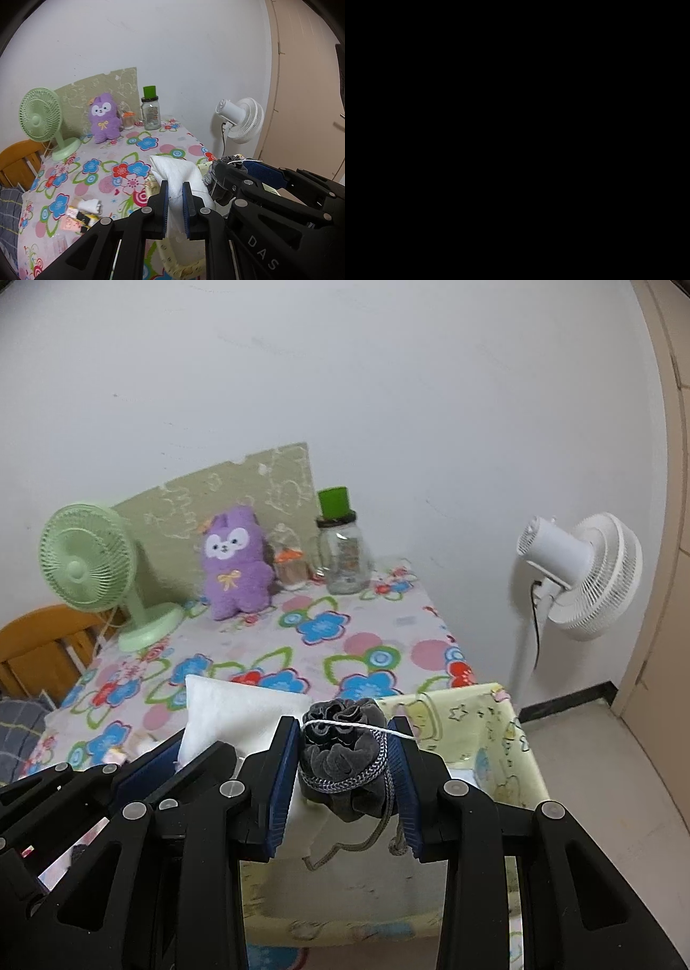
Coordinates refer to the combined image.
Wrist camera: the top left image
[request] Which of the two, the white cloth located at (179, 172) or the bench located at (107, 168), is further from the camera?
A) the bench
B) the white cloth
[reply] A
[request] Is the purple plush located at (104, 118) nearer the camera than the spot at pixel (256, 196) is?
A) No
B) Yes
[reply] A
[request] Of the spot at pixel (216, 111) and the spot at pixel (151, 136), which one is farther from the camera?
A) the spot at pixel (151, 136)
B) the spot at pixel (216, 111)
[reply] B
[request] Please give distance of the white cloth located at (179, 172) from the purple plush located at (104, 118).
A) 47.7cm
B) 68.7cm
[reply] A
